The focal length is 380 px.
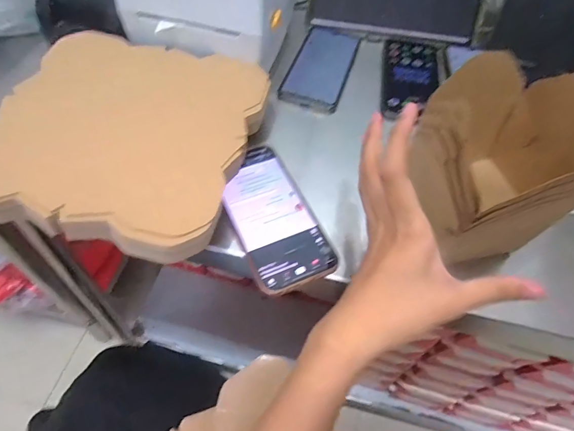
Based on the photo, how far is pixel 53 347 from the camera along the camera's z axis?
103.0 centimetres

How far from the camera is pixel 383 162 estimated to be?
0.836 feet

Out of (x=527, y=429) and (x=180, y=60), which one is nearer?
(x=180, y=60)

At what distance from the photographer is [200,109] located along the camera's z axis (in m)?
0.429

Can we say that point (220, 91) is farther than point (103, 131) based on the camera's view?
Yes

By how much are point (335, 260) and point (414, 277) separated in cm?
10.4

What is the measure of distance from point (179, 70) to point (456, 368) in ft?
2.121

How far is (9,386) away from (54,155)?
93.1cm

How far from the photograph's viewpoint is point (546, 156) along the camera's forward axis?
1.073ft

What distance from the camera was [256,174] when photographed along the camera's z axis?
40.0 cm

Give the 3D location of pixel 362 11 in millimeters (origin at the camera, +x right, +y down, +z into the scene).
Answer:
(117, -317, 600)

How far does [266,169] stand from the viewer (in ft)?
1.326

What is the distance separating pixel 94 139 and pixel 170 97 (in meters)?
0.096

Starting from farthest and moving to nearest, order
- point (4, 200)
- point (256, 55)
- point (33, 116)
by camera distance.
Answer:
1. point (256, 55)
2. point (33, 116)
3. point (4, 200)

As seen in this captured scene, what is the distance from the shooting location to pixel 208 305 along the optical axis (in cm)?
98.7

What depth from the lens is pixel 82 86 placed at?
0.414m

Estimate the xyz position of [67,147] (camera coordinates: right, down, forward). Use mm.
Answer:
(-213, -66, 371)

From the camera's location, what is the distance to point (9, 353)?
99.1 centimetres

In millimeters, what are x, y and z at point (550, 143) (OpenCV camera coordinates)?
(214, -59, 316)

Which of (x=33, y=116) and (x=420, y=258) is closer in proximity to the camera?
(x=420, y=258)

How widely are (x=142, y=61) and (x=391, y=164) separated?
1.108 ft

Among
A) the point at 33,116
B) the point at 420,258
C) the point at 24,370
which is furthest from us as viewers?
the point at 24,370

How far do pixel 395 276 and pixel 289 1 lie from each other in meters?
0.488
